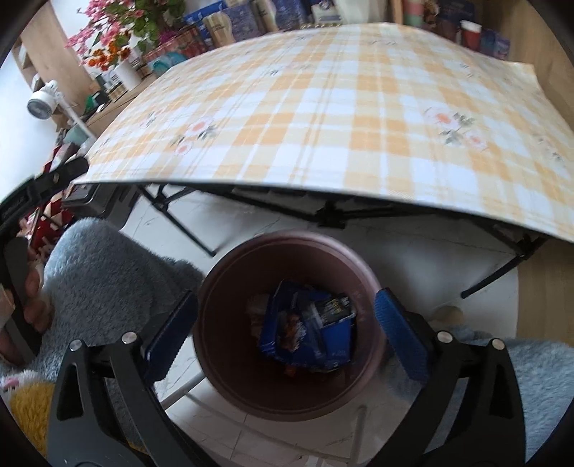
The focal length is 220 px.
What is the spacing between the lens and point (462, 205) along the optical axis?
11.4 centimetres

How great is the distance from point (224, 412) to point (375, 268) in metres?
0.626

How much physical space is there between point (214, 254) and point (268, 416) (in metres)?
0.589

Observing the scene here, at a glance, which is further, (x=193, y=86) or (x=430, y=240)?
(x=430, y=240)

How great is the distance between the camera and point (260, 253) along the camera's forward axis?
1.081 ft

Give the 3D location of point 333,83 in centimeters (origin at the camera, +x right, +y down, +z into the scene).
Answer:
(5.4, -17.2, 21.4)

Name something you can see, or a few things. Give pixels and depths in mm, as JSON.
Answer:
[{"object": "bin", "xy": [230, 287], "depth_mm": 336}]

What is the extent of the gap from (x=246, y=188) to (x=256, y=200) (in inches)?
6.85

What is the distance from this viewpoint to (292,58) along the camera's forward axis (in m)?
0.286

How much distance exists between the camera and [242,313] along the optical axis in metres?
0.370

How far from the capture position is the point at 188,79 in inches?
14.46

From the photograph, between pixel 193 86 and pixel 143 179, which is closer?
pixel 143 179

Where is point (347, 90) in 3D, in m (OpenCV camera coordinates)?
(0.065, -0.152, 0.200)

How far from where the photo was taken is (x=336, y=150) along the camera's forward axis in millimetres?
158

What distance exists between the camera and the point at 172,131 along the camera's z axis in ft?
0.801

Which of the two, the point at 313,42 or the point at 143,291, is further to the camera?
the point at 313,42

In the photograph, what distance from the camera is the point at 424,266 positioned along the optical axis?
550 millimetres

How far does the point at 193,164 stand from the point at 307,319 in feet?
0.959
